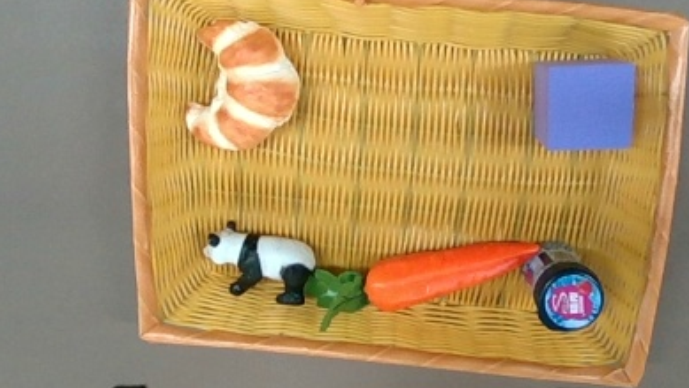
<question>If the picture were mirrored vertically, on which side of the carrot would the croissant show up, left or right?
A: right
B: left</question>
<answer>B: left</answer>
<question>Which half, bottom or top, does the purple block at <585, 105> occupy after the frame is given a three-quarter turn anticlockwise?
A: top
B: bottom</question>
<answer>B: bottom</answer>
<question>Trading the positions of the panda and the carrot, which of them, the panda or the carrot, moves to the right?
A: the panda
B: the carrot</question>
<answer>A: the panda</answer>
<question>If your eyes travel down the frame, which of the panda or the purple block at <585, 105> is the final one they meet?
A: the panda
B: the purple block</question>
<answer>A: the panda</answer>
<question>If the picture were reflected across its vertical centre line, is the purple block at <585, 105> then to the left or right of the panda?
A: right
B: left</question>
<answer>B: left</answer>
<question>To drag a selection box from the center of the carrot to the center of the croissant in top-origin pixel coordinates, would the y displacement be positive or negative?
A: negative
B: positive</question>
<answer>A: negative</answer>
